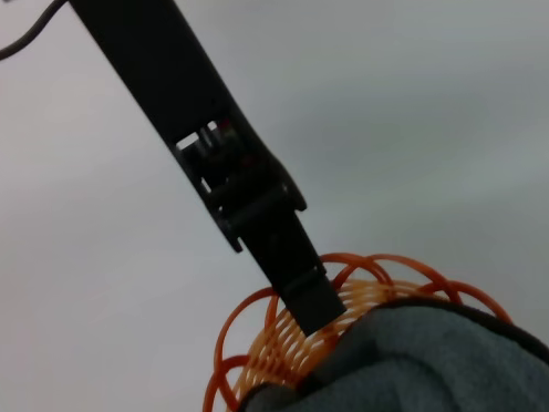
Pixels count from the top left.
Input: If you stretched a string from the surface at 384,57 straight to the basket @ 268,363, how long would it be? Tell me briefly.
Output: Approximately 22.1 cm.
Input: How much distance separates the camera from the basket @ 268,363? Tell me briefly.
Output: It's about 22.0 cm away.
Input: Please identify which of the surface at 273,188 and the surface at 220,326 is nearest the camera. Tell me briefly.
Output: The nearer one is the surface at 273,188.
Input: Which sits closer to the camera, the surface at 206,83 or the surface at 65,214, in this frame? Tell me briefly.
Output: The surface at 206,83.
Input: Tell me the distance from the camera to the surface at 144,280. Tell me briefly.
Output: Estimated at 36.9 cm.
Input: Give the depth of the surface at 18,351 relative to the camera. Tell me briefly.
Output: The surface at 18,351 sits about 36.9 cm away.
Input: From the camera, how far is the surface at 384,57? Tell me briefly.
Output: That's 38.4 cm.
